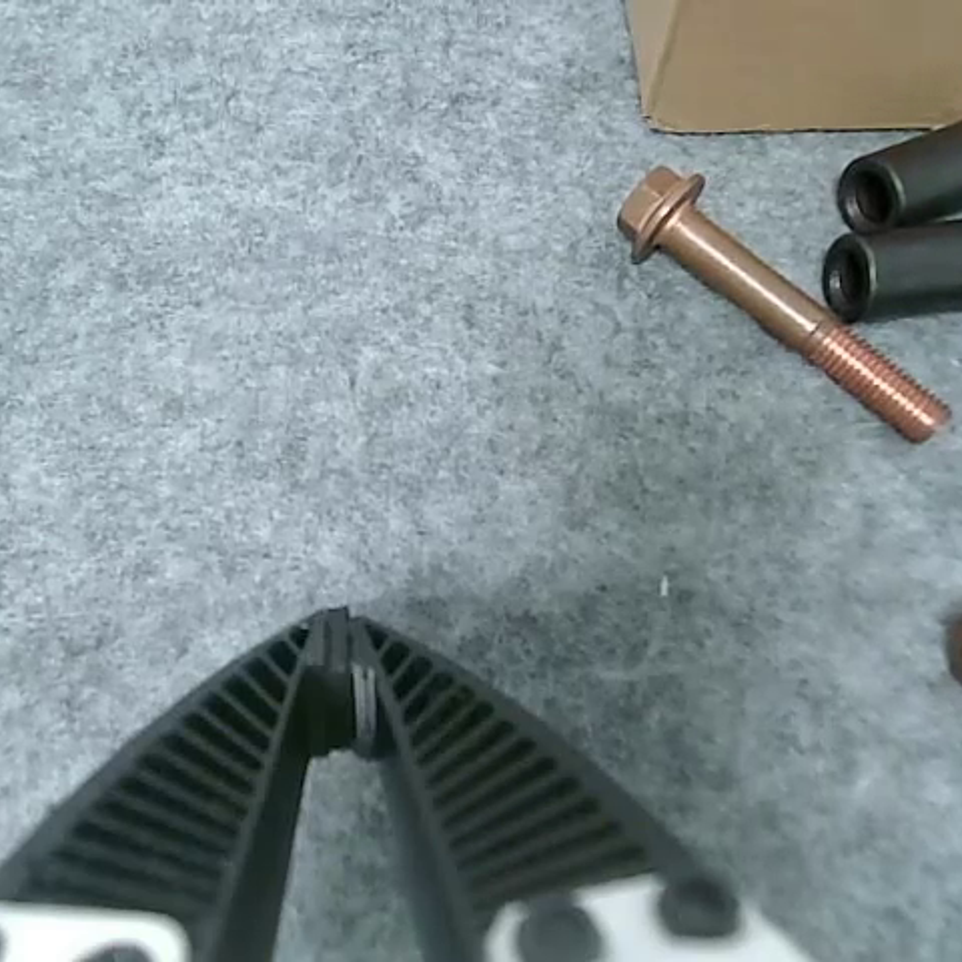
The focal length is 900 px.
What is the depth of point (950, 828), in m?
0.149
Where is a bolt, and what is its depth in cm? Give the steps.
Pixel: (780, 303)
Edges: (635, 189), (892, 428)
Size in the image = √((892 − 635)² + (428 − 189)²) = 351 px
Actual size ≈ 6.9 cm
Depth = focal length × actual size / size in the image = 900 × 6.9 / 351 = 17.7 cm
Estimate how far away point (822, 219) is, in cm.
19.9
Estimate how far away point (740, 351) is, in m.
0.185
